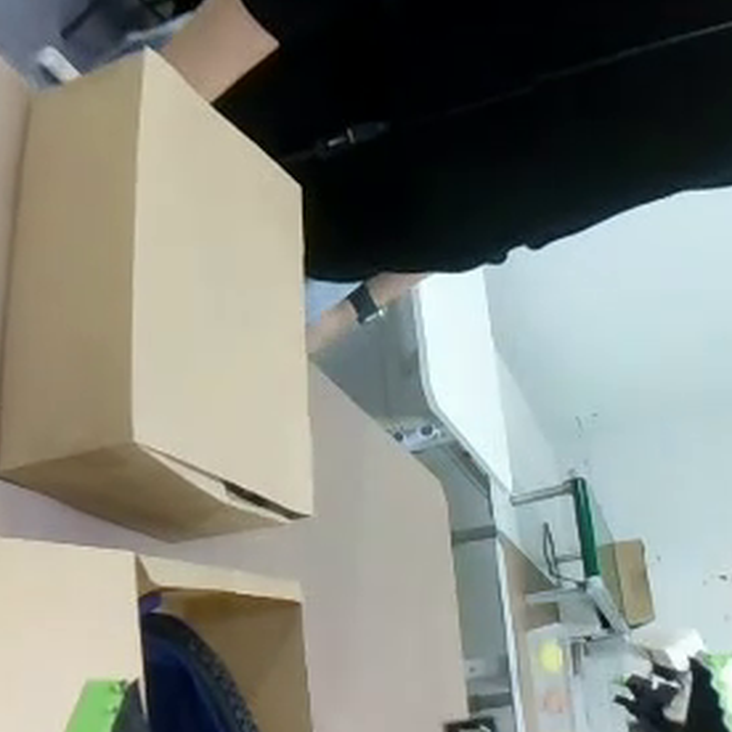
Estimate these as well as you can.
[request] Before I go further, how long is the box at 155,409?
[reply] 11.1in
